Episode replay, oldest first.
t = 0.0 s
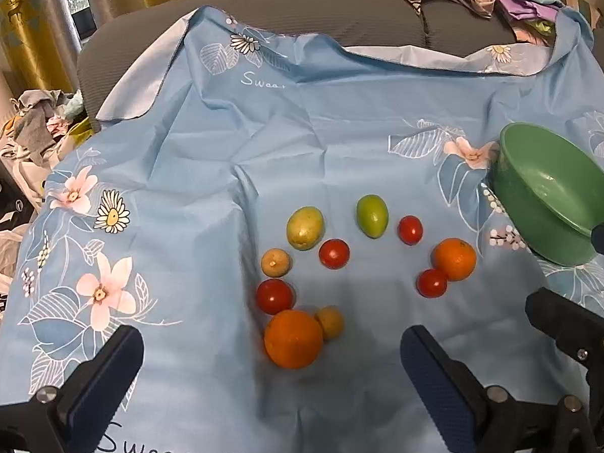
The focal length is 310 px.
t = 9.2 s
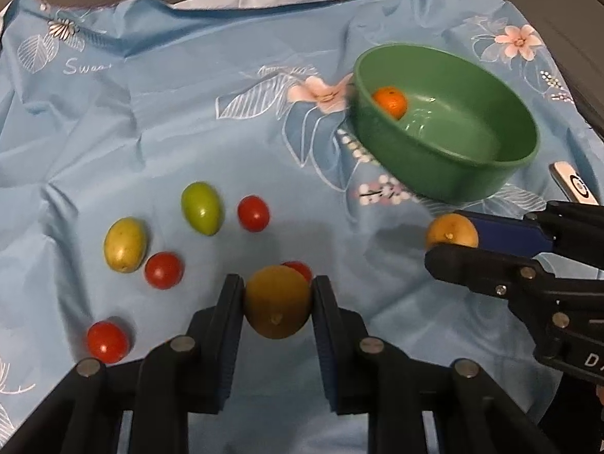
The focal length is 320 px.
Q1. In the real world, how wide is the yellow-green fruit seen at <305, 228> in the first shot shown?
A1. 37 mm, roughly.

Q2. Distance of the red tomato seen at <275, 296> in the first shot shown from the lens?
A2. I'd say 253 mm.

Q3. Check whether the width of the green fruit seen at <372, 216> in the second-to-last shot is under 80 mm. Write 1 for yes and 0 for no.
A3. 1

